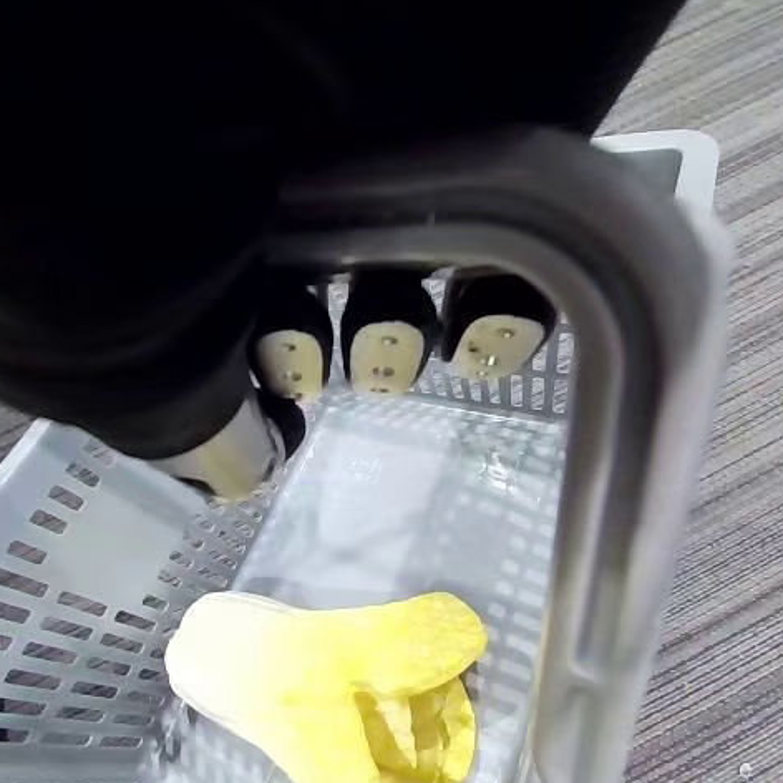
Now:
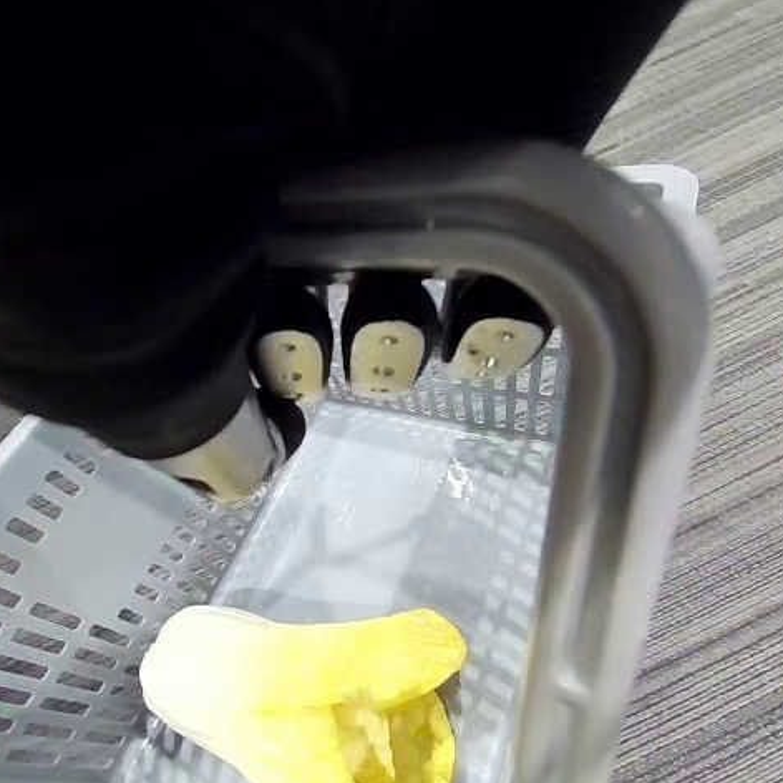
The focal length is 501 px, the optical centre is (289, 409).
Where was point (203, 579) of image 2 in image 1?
[234, 560]
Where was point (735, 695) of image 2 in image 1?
[755, 667]
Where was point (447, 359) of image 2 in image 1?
on the gripper
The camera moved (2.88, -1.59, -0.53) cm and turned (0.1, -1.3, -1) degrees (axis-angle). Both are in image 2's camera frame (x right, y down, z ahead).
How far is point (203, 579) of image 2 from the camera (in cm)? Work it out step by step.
Match in image 1: (234, 560)
Lens distortion: small
Corrected for the turn = (234, 560) rotated by (-0.1, 1.3, 1) degrees = (243, 560)
Disparity in x = 243 − 203 = 40 px
Pixels from centre = 243 − 289 = -46 px
Depth = (focal length × move right − pixels from centre × move ahead) ÷ disparity = (501 × 2.88 − (-46) × (-0.53)) ÷ 40 = (1442.88 − 24.38) ÷ 40 = 1418.5 ÷ 40 = 35.5 cm
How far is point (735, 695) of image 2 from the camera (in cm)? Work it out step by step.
Match in image 1: (755, 667)
Lens distortion: small
Corrected for the turn = (755, 667) rotated by (-0.1, 1.3, 1) degrees = (772, 682)
Disparity in x = 772 − 735 = 37 px
Pixels from centre = 772 − 289 = 483 px
Depth = (focal length × move right − pixels from centre × move ahead) ÷ disparity = (501 × 2.88 − 483 × (-0.53)) ÷ 37 = (1442.88 − (-255.99)) ÷ 37 = 1698.87 ÷ 37 = 45.9 cm
